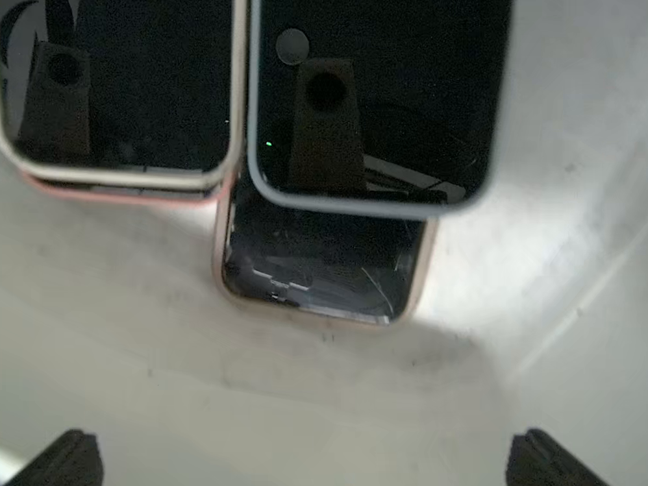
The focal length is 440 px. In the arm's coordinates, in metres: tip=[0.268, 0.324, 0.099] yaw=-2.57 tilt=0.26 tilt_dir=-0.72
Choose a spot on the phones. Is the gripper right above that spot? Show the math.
Phones: at (380, 10)
Spot straight below the gripper: (335, 305)
Gap right in the picture ~ 0.012 m
Gap up in the picture ~ 0.093 m
Picture right, in the arm's axes = (cos(yaw), sin(yaw)) = (cos(-2.57), sin(-2.57)) = (-0.841, -0.541)
Picture up, in the arm's axes = (-sin(yaw), cos(yaw)) = (0.541, -0.841)
Move = gap right * picture right + gap up * picture up = 0.012 * (-0.841, -0.541) + 0.093 * (0.541, -0.841) = (0.040, -0.085) m
Goal = tip + move = (0.268, 0.324) + (0.040, -0.085) = (0.308, 0.239) m
Length of the move = sqrt(0.040**2 + (-0.085)**2) = 0.094 m
Lined up (within 0.02 m)? 0.094 >= 0.02, so no
